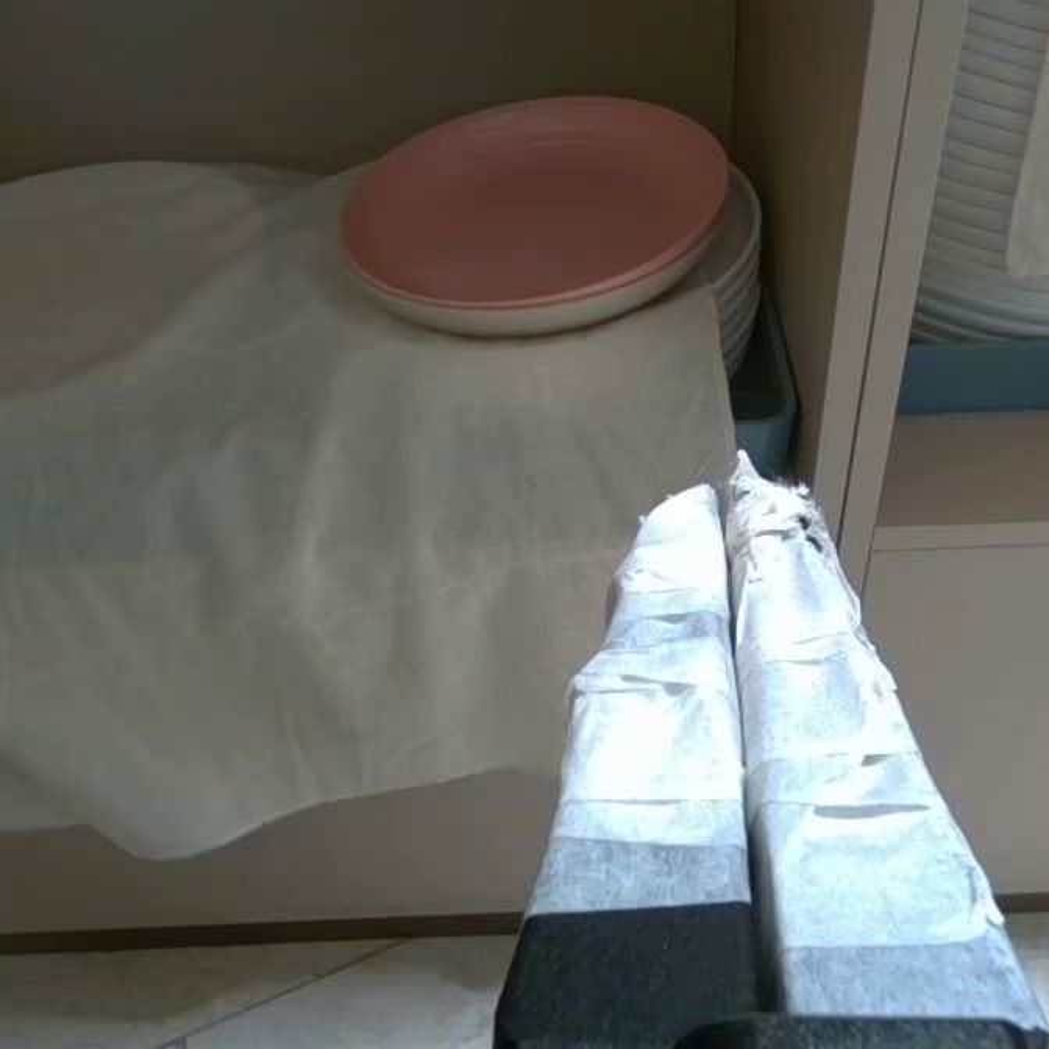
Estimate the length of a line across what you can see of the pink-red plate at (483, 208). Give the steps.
Actual size ≈ 19.1 cm
Edge pixels: (343, 220), (728, 188)
Apparent size = √((728 - 343)² + (220 - 188)²) = 386 px
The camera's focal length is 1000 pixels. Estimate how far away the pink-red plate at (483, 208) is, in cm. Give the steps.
Distance from the camera = focal length × actual size / apparent size = 1000 × 19.1 / 386 = 49.5 cm
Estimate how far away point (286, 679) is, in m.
0.490
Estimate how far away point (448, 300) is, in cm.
43.3
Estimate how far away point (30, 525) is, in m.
0.450
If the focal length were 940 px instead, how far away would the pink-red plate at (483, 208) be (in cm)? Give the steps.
Distance from the camera = focal length × actual size / apparent size = 940 × 19.1 / 386 = 46.5 cm
